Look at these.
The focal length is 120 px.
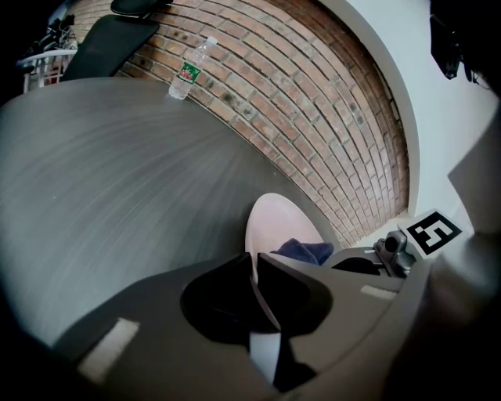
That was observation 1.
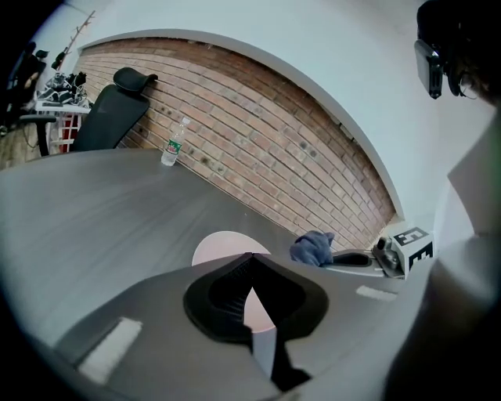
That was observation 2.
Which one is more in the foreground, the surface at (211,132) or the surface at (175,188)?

The surface at (175,188)

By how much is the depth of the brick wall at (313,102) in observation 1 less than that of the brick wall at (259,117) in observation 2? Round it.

17 centimeters

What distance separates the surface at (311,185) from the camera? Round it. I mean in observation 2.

Approx. 63 centimeters

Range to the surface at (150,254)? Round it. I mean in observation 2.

Approx. 17 centimeters

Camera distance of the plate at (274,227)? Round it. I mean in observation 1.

Approx. 20 centimeters

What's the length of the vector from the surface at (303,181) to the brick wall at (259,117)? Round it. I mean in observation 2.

Approx. 42 centimeters

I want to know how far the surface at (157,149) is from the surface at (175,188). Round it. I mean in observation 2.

Approx. 39 centimeters

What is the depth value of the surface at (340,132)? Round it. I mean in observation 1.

Approx. 42 centimeters

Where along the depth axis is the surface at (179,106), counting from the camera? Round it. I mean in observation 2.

Approx. 49 centimeters

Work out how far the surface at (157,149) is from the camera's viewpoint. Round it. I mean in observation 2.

Approx. 55 centimeters

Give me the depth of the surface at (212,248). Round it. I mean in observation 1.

Approx. 12 centimeters

